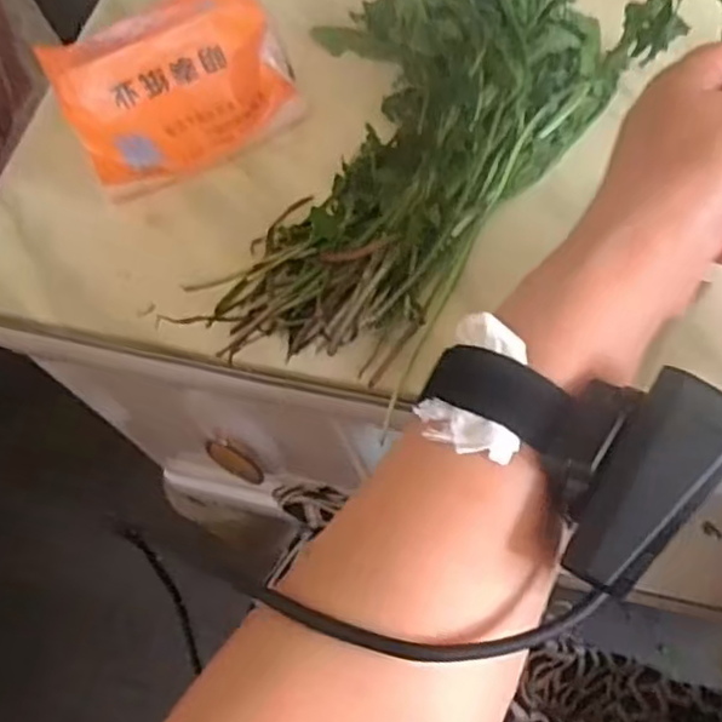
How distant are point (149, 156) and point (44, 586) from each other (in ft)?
2.90

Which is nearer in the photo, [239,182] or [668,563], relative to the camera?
[239,182]

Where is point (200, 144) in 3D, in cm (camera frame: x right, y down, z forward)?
(-8.9, -12.4, 49.0)

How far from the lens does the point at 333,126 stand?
0.52 meters

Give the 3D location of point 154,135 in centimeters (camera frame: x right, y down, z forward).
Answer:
(-11.2, -12.6, 48.1)

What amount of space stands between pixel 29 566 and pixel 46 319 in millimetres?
796

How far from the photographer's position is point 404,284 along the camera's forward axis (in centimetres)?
43.1

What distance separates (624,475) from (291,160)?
1.086 feet

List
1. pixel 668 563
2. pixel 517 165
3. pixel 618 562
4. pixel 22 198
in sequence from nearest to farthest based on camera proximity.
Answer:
pixel 618 562 < pixel 517 165 < pixel 22 198 < pixel 668 563

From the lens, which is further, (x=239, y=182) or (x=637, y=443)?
(x=239, y=182)

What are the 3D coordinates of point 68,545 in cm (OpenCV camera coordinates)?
(-41.4, 27.1, 122.6)

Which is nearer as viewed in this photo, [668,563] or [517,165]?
[517,165]

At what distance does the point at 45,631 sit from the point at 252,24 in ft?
3.15

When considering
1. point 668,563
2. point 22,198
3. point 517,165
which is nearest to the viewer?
point 517,165

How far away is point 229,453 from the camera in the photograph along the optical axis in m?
0.61

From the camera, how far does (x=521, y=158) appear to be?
17.89 inches

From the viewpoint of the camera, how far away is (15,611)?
3.707 feet

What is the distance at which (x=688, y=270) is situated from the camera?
0.27m

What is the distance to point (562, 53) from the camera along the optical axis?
0.47 metres

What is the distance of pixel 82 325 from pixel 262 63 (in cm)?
17.9

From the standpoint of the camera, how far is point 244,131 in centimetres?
50.0

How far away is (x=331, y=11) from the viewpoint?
54.4cm
